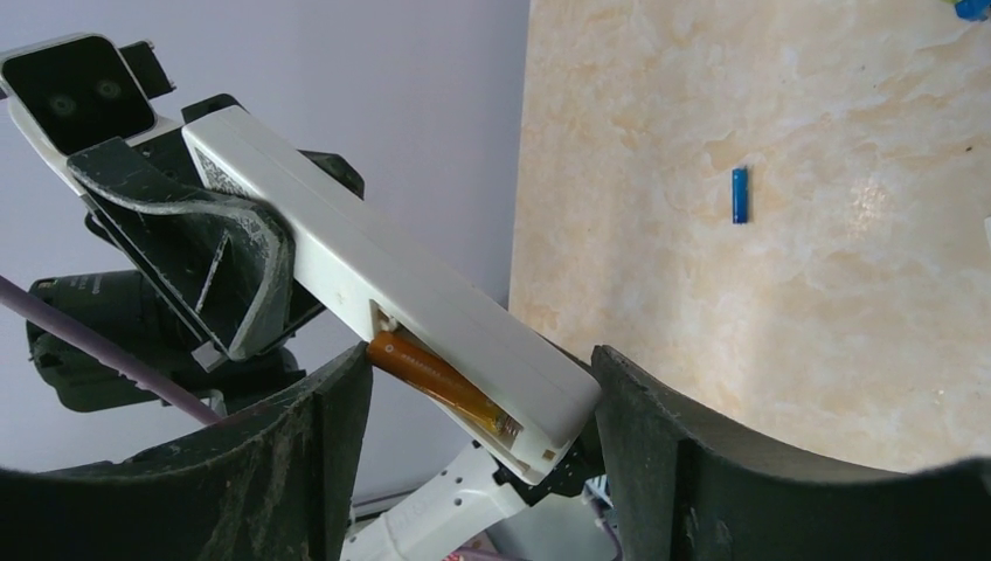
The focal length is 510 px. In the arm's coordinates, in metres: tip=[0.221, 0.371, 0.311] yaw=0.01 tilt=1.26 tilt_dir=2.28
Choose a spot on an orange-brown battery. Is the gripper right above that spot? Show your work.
Orange-brown battery: pixel (410, 362)
Going straight down, the gripper lands at: (482, 353)
Gap right in the picture ~ 0.004 m
Gap up in the picture ~ 0.000 m
Picture right, in the arm's axes = (cos(yaw), sin(yaw)) = (cos(0.01), sin(0.01)) = (1.000, 0.010)
Picture up, in the arm's axes = (-sin(yaw), cos(yaw)) = (-0.010, 1.000)
Move = gap right * picture right + gap up * picture up = 0.004 * (1.000, 0.010) + 0.000 * (-0.010, 1.000) = (0.004, 0.000) m
Goal = tip + move = (0.221, 0.371) + (0.004, 0.000) = (0.225, 0.371) m
Distance to move = sqrt(0.004**2 + 0.000**2) = 0.004 m
Lined up (within 0.02 m)? 0.004 < 0.02, so yes
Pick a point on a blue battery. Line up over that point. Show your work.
Blue battery: pixel (741, 178)
Going straight down, the gripper lands at: (482, 353)
Gap right in the picture ~ -0.131 m, after correcting for the viewing angle (in raw pixels, the point is right of the landing spot)
Gap up in the picture ~ 0.091 m
Picture right, in the arm's axes = (cos(yaw), sin(yaw)) = (cos(0.01), sin(0.01)) = (1.000, 0.010)
Picture up, in the arm's axes = (-sin(yaw), cos(yaw)) = (-0.010, 1.000)
Move = gap right * picture right + gap up * picture up = -0.131 * (1.000, 0.010) + 0.091 * (-0.010, 1.000) = (-0.132, 0.090) m
Goal = tip + move = (0.221, 0.371) + (-0.132, 0.090) = (0.089, 0.461) m
Distance to move = sqrt((-0.132)**2 + 0.090**2) = 0.160 m
Lined up before the move (within 0.02 m)? 0.160 >= 0.02, so no
